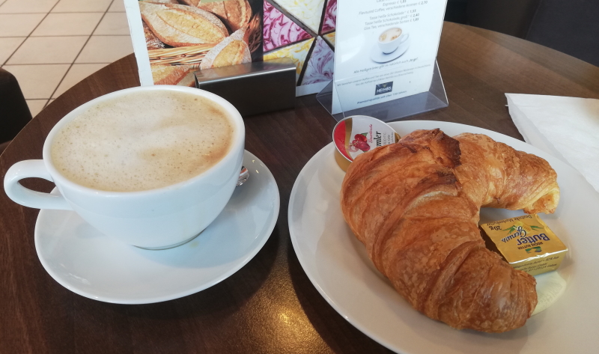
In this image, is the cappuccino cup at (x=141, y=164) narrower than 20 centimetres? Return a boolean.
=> True
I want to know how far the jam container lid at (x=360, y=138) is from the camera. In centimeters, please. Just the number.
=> 40.9
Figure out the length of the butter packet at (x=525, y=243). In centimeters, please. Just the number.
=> 5.4
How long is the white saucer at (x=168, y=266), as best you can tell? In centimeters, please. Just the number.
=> 13.4
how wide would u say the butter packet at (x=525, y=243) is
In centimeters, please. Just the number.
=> 3.5
